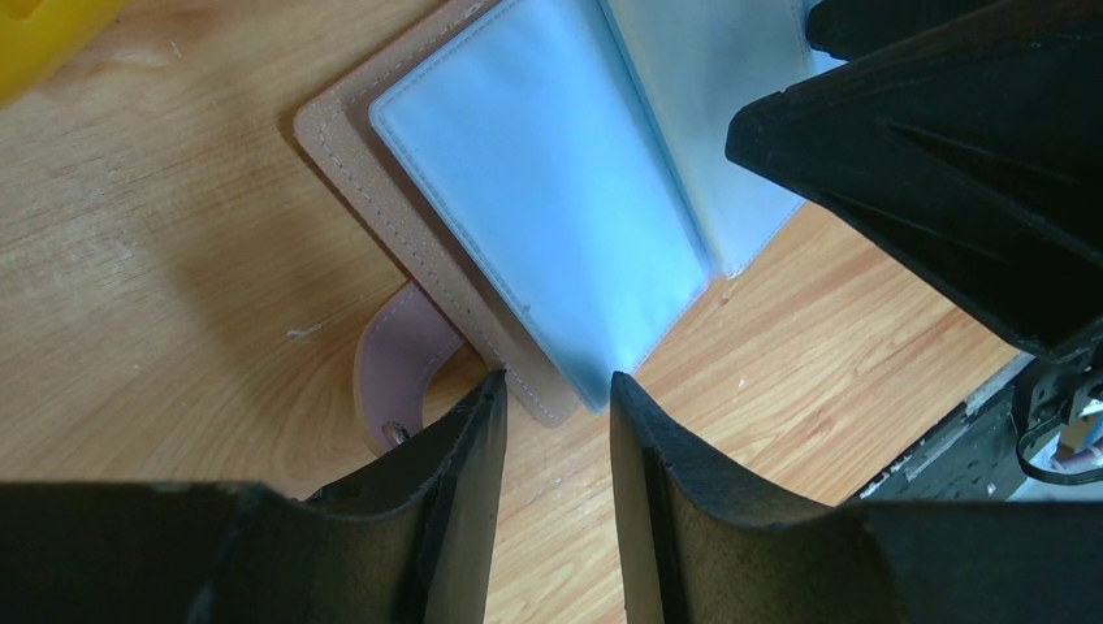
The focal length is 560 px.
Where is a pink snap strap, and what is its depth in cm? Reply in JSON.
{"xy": [411, 338], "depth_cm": 13.4}
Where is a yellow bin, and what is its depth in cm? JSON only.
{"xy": [47, 26], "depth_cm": 6.7}
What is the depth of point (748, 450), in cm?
21.9
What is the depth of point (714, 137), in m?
0.15
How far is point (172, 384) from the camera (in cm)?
11.4
